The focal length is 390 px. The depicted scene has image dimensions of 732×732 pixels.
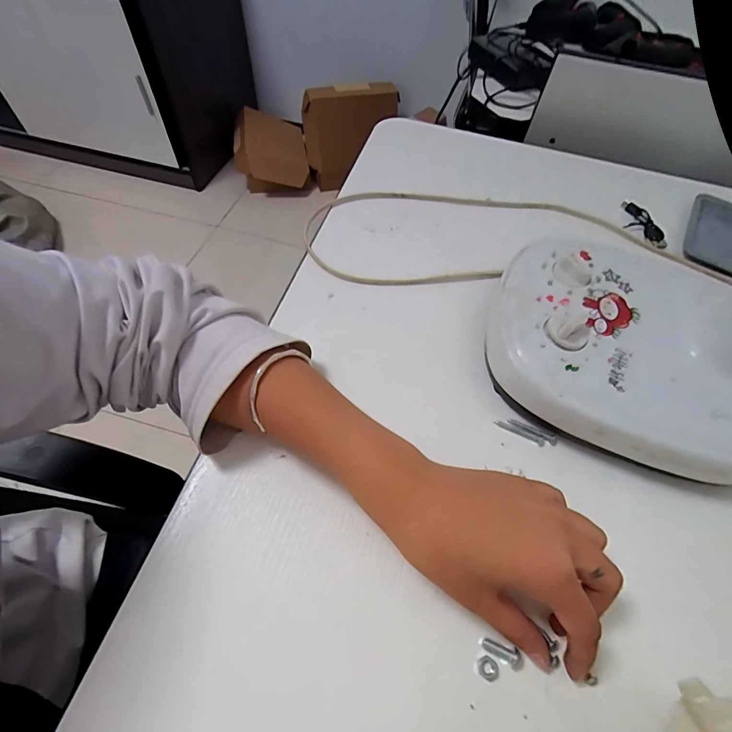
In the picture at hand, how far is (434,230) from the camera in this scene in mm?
403

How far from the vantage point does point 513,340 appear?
0.896 feet

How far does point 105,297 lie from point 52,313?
0.092 ft

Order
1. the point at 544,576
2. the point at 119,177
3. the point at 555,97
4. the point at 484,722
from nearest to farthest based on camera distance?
the point at 544,576 → the point at 484,722 → the point at 555,97 → the point at 119,177

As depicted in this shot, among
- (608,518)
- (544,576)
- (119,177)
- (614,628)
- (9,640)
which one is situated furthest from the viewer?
(119,177)

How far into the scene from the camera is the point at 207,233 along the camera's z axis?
1464mm

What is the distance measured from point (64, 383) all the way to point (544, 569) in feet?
0.868

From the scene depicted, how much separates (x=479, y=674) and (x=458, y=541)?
0.085 m

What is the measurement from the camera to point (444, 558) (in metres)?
0.189

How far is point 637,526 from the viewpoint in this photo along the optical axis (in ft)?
0.827

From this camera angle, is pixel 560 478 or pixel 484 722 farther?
pixel 560 478

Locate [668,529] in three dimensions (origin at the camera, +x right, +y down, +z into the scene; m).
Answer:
(0.198, 0.107, 0.252)

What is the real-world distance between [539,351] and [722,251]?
0.322 m

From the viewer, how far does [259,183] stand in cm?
147.1

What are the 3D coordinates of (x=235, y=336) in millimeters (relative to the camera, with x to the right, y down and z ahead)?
(-84, -19, 249)

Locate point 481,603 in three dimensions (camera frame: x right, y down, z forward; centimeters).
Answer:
(5.9, 12.0, 19.6)

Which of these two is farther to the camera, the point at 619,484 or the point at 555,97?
the point at 555,97

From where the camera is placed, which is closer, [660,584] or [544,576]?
[544,576]

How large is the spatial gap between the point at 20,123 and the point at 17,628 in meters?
1.893

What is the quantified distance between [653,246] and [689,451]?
0.269m

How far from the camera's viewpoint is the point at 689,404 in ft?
0.834

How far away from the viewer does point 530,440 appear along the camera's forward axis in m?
0.282

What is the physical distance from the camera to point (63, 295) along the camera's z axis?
0.202m
